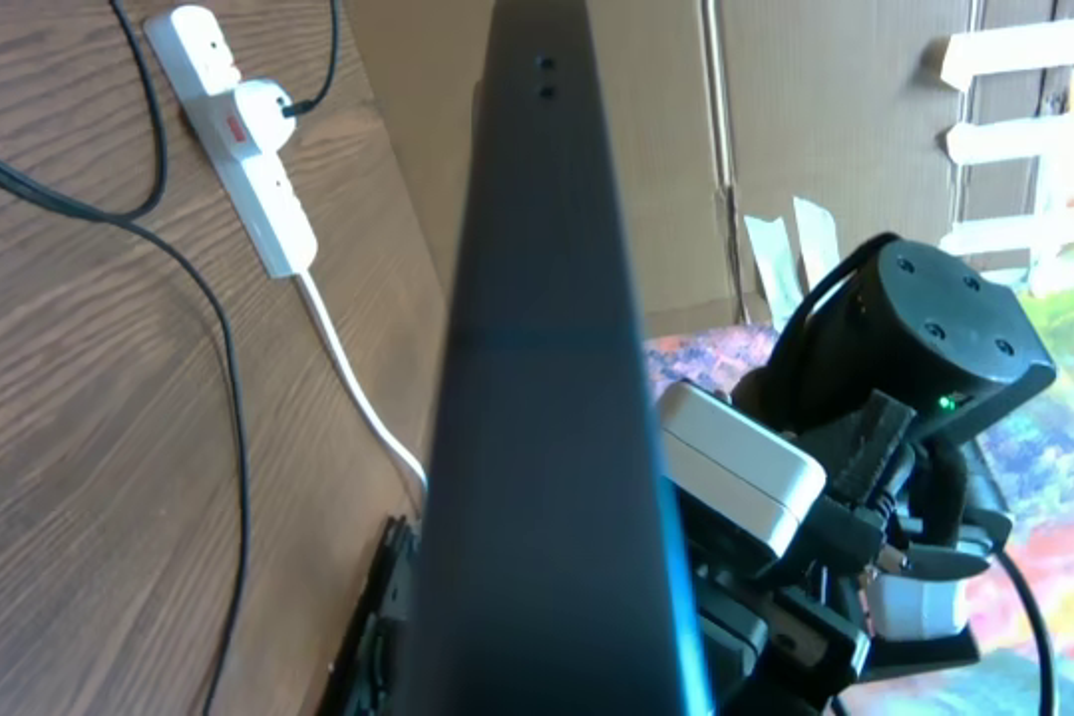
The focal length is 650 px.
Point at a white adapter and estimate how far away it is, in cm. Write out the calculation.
Position in the image: (233, 108)
Edge pixels: (209, 154), (283, 116)
Size in the image = sqrt((283 - 209)**2 + (154 - 116)**2) = 83 px
Real size ~ 6.3 cm
Depth = focal length * real size / size in the image = 650 * 6.3 / 83 = 49.3 cm
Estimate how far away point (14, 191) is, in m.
0.332
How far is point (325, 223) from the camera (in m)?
0.653
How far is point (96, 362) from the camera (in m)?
0.365
